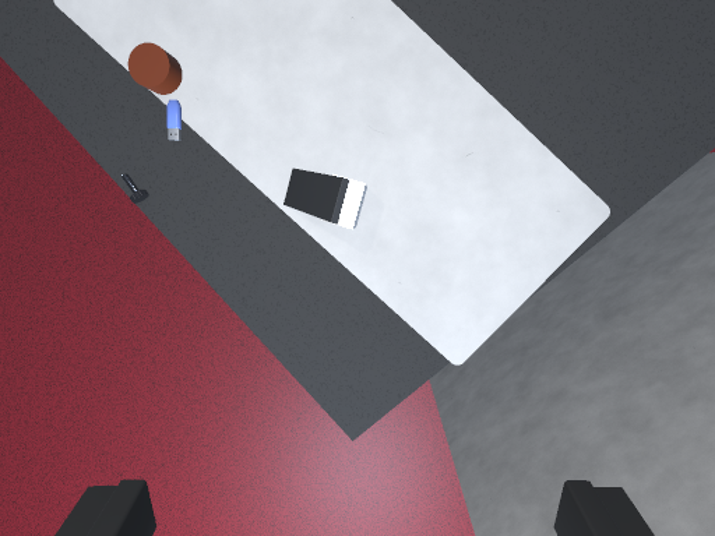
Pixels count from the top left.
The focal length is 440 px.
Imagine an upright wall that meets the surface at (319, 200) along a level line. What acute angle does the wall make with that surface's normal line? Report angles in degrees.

54

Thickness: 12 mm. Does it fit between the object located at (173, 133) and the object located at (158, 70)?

No

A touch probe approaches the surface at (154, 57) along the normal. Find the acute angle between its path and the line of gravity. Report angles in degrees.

0

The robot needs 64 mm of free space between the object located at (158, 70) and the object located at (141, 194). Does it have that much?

Yes

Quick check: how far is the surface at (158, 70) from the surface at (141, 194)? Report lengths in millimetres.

128

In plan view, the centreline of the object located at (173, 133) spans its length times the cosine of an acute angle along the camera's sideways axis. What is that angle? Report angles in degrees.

88

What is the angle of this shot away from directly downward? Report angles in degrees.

8

